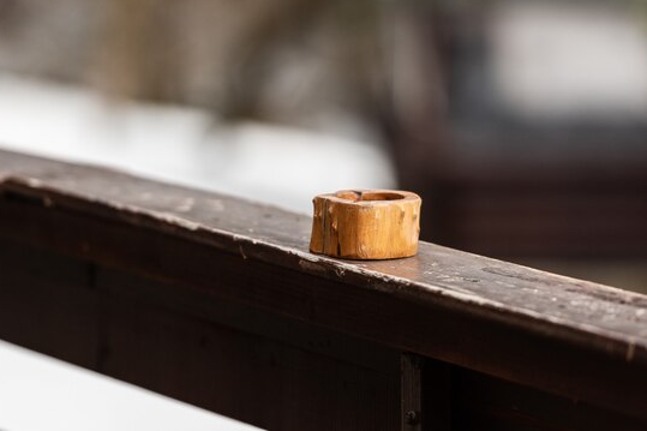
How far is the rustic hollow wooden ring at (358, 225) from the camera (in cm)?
248.7
